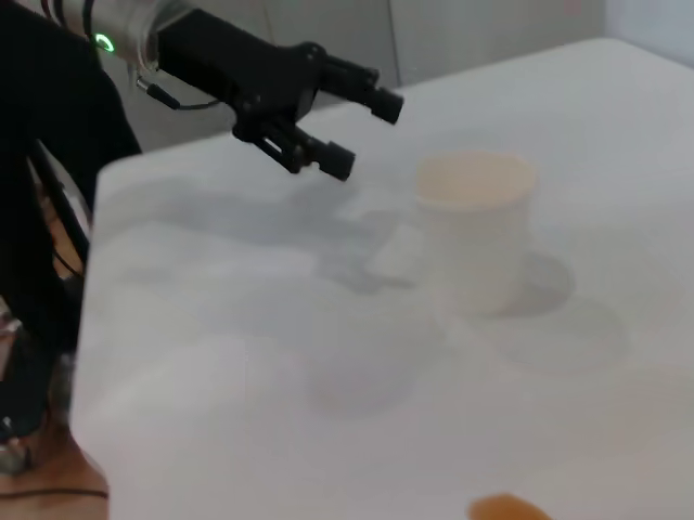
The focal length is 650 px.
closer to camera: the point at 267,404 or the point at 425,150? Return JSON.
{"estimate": "point at 267,404"}
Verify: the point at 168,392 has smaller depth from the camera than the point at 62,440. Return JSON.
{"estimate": true}
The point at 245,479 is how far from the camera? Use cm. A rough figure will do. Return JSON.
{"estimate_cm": 32}
